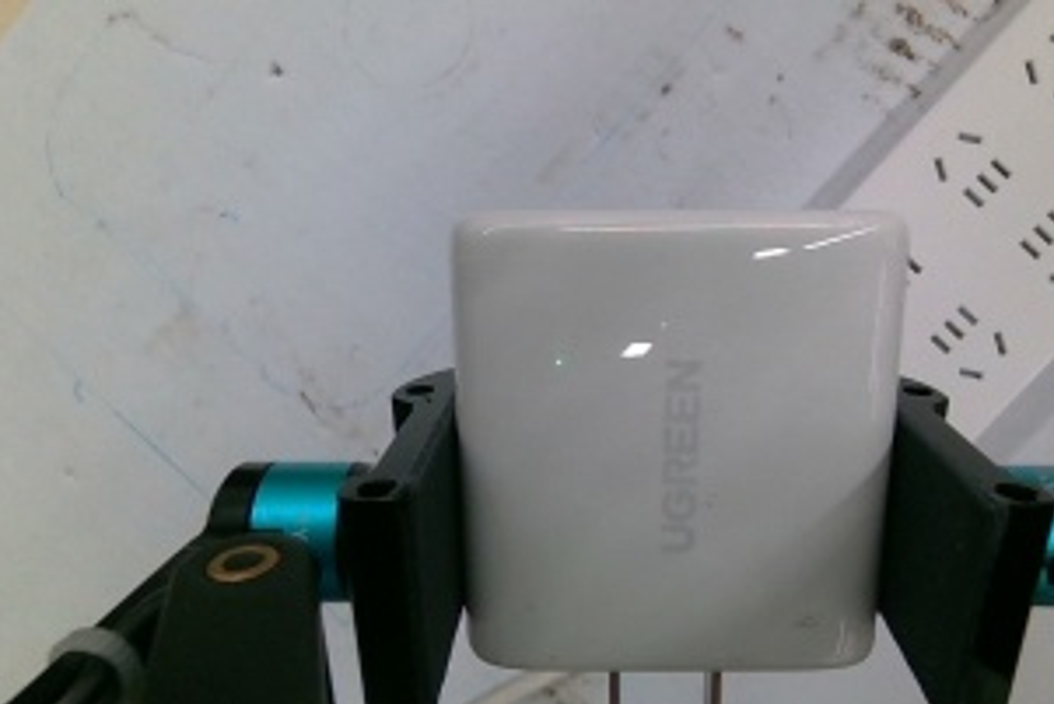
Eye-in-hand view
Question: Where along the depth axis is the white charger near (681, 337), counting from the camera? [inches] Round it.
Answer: About 3 inches.

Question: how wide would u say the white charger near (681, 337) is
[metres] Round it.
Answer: About 0.05 metres.

